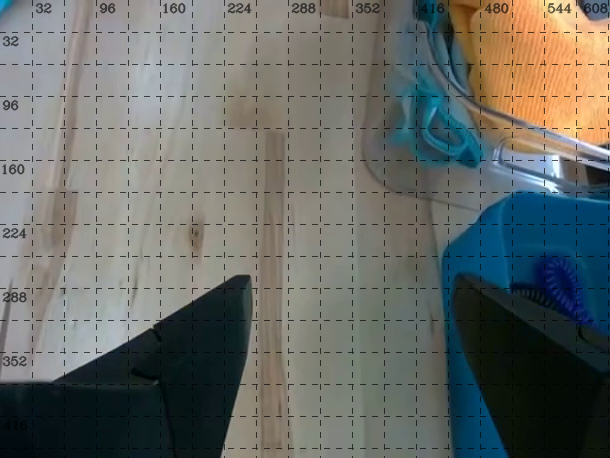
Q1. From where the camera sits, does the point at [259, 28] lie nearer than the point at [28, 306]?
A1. No.

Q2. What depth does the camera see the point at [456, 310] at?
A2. 10.3 cm.

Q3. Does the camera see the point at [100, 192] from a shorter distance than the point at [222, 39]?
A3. Yes.

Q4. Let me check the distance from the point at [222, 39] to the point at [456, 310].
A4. 23.3 cm.

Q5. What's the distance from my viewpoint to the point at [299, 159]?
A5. 25.2 cm.

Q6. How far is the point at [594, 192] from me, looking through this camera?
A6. 20.4 cm.

